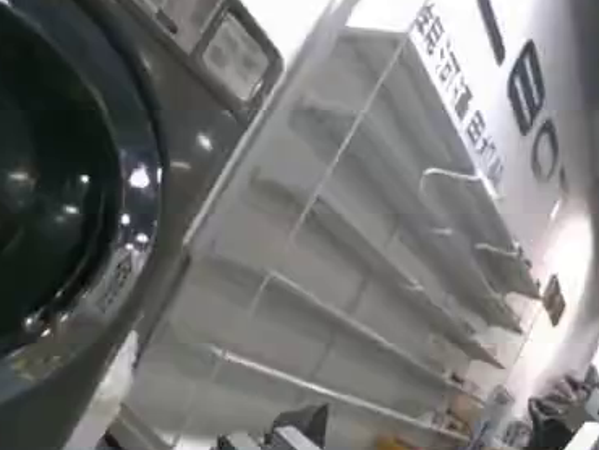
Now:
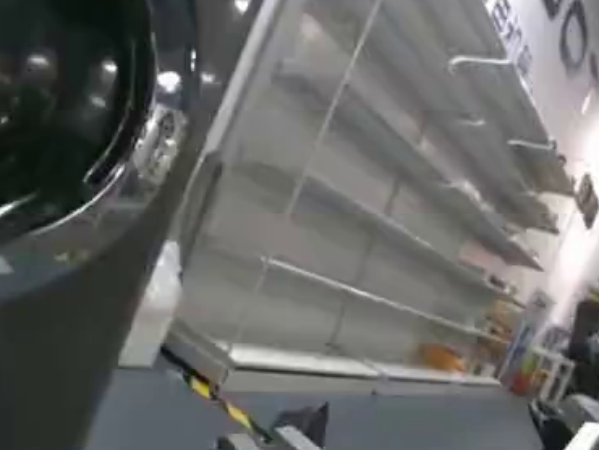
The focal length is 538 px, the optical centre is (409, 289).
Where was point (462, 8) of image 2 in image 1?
[436, 129]
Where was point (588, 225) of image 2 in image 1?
[554, 324]
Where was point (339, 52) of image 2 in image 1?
[316, 162]
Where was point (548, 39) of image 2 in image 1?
[519, 153]
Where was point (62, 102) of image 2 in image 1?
[25, 243]
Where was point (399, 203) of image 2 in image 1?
[364, 301]
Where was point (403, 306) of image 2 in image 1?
[362, 399]
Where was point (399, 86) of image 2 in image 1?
[372, 193]
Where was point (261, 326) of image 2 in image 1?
[212, 416]
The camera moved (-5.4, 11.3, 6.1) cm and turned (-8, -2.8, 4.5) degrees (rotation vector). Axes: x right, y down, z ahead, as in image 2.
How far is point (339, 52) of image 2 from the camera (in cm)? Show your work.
Same point in image 1: (316, 162)
Lens distortion: small
With the camera's turn undone = (316, 162) rotated by (8, 2.8, -4.5) degrees = (326, 88)
Shift in y = 88 - 52 = 36 px
Pixels from centre = 88 - 289 = -201 px
Depth = (focal length × move down - pixels from centre × move ahead) / shift = (538 × 11.3 - (-201) × 6.1) / 36 = (6079.4 - (-1226.1)) / 36 = 7305.5 / 36 = 202.9 cm
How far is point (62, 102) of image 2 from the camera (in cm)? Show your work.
Same point in image 1: (25, 243)
Lens distortion: small
With the camera's turn undone = (25, 243) rotated by (8, 2.8, -4.5) degrees = (52, 198)
Shift in y = 198 - 102 = 96 px
Pixels from centre = 198 - 289 = -91 px
Depth = (focal length × move down - pixels from centre × move ahead) / shift = (538 × 11.3 - (-91) × 6.1) / 96 = (6079.4 - (-555.1)) / 96 = 6634.5 / 96 = 69.1 cm
